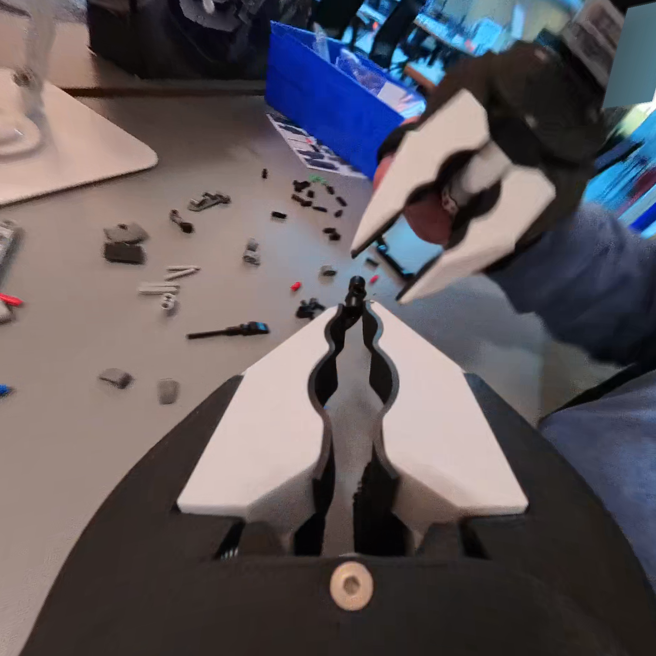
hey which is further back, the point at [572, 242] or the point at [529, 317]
point at [529, 317]
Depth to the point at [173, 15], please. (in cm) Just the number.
47.3
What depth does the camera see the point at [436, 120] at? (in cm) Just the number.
16.9
